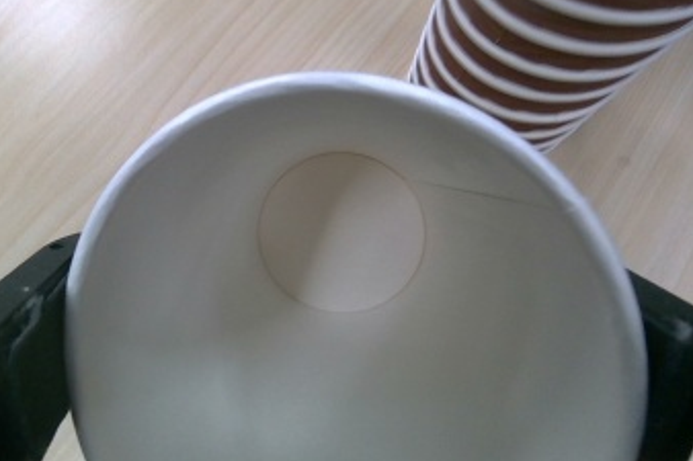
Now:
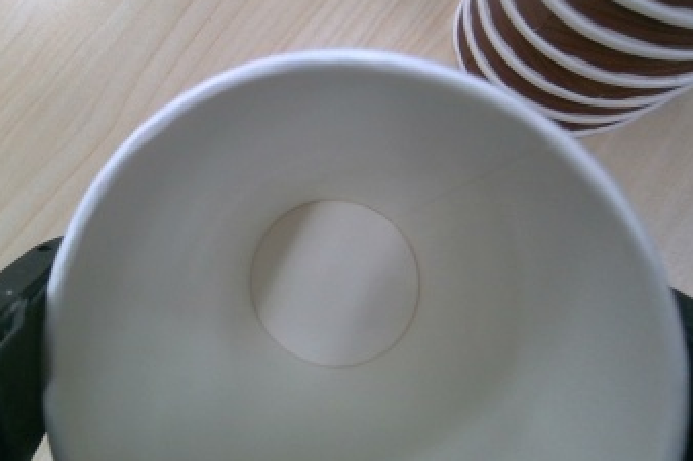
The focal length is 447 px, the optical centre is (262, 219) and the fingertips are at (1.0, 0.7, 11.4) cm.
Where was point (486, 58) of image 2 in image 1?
[456, 78]
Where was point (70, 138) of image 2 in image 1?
[101, 158]
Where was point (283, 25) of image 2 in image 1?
[285, 66]
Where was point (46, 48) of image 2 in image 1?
[85, 89]
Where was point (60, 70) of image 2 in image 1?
[96, 106]
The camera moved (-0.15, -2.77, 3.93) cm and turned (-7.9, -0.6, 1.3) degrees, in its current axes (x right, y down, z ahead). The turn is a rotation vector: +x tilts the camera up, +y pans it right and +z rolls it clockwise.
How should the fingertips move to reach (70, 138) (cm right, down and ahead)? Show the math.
Same point in image 1: (101, 158)
Lens distortion: small
Corrected for the turn = (101, 158) rotated by (7.9, 0.6, -1.3) degrees = (100, 98)
Shift in y = 98 - 138 = -40 px
Pixels from centre = 98 - 219 = -121 px
Depth = (focal length * move down - pixels from centre * move ahead) / shift = (447 * (-2.77) - (-121) * 3.93) / (-40) = (-1238.19 - (-475.53)) / (-40) = -762.66 / (-40) = 19.1 cm
Right of the camera = (x - centre x) * depth / focal length = (70 - 262) * 19.1 / 447 = -8.2 cm
Down from the camera = (y - centre y) * depth / focal length = (138 - 219) * 19.1 / 447 = -3.5 cm
From the fingertips = (right, down, depth) - fingertips = (-8.2, -3.5, 19.1) - (1.0, 0.7, 11.4) = (-9.2, -4.2, 7.7) cm
Would closing now pinch that exact spot? no
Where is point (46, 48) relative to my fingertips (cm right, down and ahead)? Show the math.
Same point in image 1: (85, 89)
Lens distortion: small
Corrected for the turn = (85, 89) rotated by (7.9, 0.6, -1.3) degrees = (78, 24)
Shift in x = 78 - 46 = 32 px
Pixels from centre = 78 - 262 = -184 px
Depth = (focal length * move right - pixels from centre * move ahead) / shift = (447 * (-0.15) - (-184) * 3.93) / 32 = (-67.05 - (-723.12)) / 32 = 656.07 / 32 = 20.5 cm
Right of the camera ~ -10.0 cm
Down from the camera ~ -8.0 cm
From the fingertips = (right, down, depth) - fingertips = (-10.0, -8.0, 20.5) - (1.0, 0.7, 11.4) = (-11.0, -8.7, 9.1) cm
Would closing now pinch that exact spot? no
